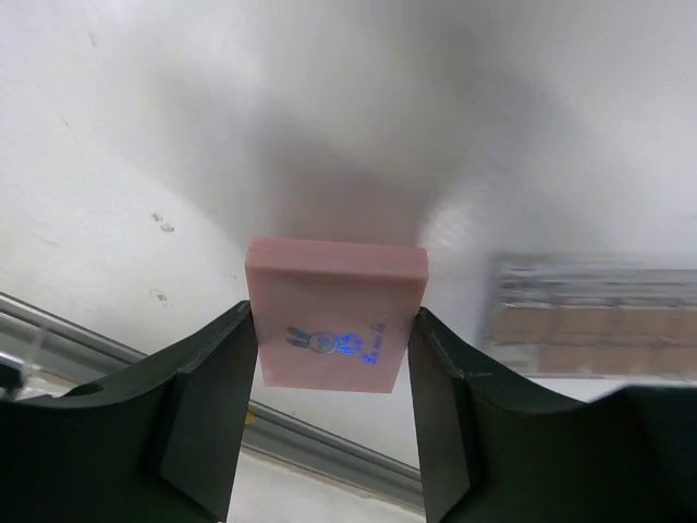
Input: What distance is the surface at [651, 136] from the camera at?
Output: ~11.7 cm.
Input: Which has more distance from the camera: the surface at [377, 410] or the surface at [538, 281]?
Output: The surface at [377, 410].
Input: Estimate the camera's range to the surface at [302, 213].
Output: ~14.2 cm.
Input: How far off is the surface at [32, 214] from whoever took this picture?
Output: ~15.0 cm.
